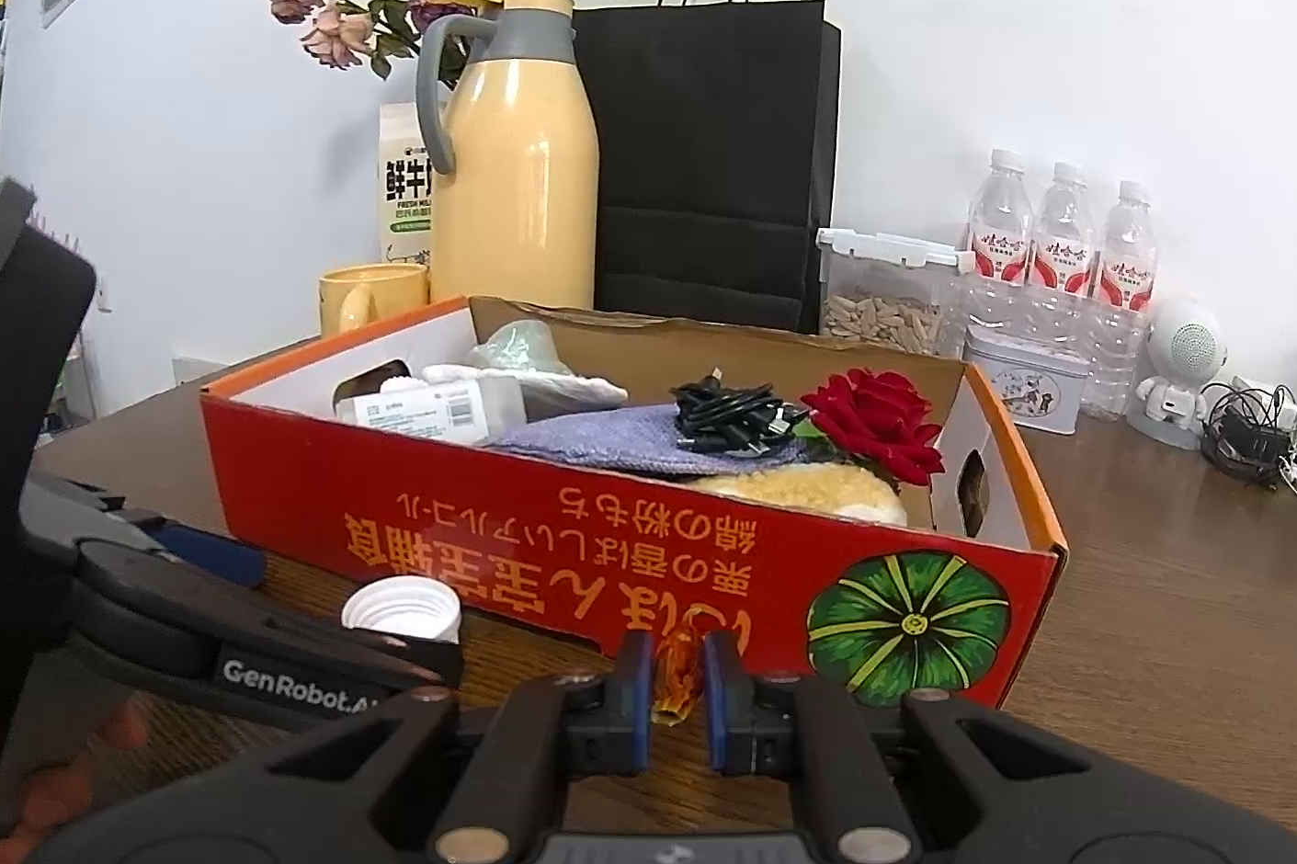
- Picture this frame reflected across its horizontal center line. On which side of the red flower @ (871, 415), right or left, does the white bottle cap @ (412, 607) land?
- Left
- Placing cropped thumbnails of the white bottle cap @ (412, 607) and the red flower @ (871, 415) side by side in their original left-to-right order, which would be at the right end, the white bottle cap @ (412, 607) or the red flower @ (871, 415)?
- The red flower
